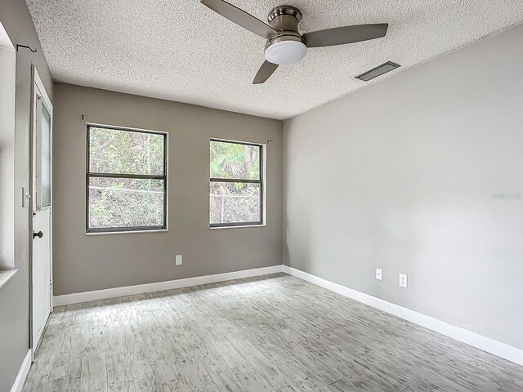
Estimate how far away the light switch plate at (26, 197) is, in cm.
197.7
